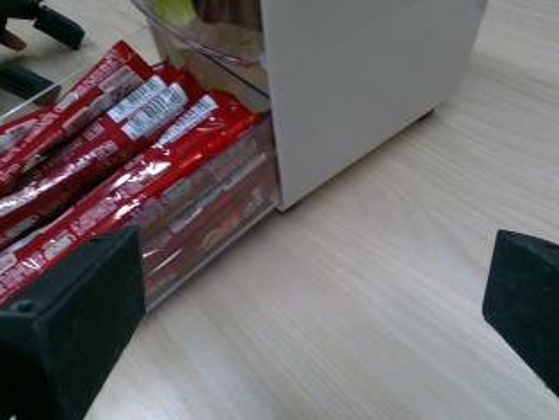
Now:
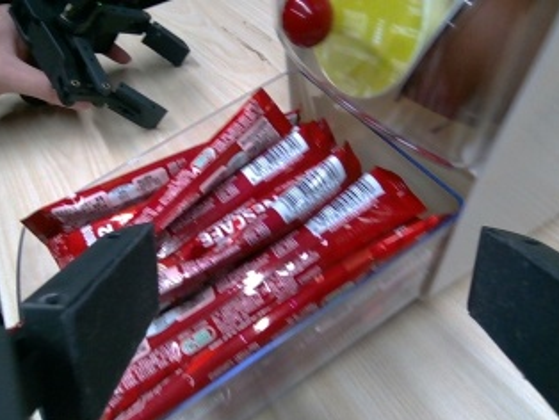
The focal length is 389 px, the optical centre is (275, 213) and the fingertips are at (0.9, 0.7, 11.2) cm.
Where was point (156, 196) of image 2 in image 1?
[22, 137]
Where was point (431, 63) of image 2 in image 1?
out of view
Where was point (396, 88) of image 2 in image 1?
[192, 6]
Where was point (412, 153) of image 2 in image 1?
[232, 68]
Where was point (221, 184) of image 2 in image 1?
[88, 125]
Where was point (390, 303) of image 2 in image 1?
[248, 211]
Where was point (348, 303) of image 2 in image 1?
[192, 201]
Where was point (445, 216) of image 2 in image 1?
[261, 114]
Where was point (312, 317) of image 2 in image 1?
[151, 207]
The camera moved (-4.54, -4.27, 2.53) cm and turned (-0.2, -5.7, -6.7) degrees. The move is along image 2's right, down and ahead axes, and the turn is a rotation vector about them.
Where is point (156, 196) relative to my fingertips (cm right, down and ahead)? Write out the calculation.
In image 1: (22, 137)
Lens distortion: small
Without the rotation = (22, 137) rotated by (0.2, 5.7, 6.7) degrees = (83, 115)
Shift in y = 115 - 196 = -81 px
Pixels from centre = 115 - 213 = -98 px
Depth = (focal length × move down - pixels from centre × move ahead) / shift = (389 × (-4.27) - (-98) × 2.53) / (-81) = (-1661.03 - (-247.94)) / (-81) = -1413.09 / (-81) = 17.4 cm
Right of the camera = (x - centre x) × depth / focal length = (156 - 275) × 17.4 / 389 = -5.3 cm
Down from the camera = (y - centre y) × depth / focal length = (196 - 213) × 17.4 / 389 = -0.8 cm
Offset = (right, down, depth) - fingertips = (-5.3, -0.8, 17.4) - (0.9, 0.7, 11.2) = (-6.2, -1.5, 6.2) cm
If I closed now, would that point be between the fingertips? no
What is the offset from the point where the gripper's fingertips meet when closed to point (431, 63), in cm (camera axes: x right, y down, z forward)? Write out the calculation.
In image 1: out of view, so can't triangulate
Depth by eye ≈ 11.5 cm
Right of the camera = (x - centre x) × depth / focal length = (431 - 275) × 11.5 / 389 = 4.6 cm
Down from the camera = (y - centre y) × depth / focal length = (63 - 213) × 11.5 / 389 = -4.4 cm
Offset = (right, down, depth) - fingertips = (4.6, -4.4, 11.5) - (0.9, 0.7, 11.2) = (3.7, -5.1, 0.3) cm
If I closed now, would that point be between the fingertips? no
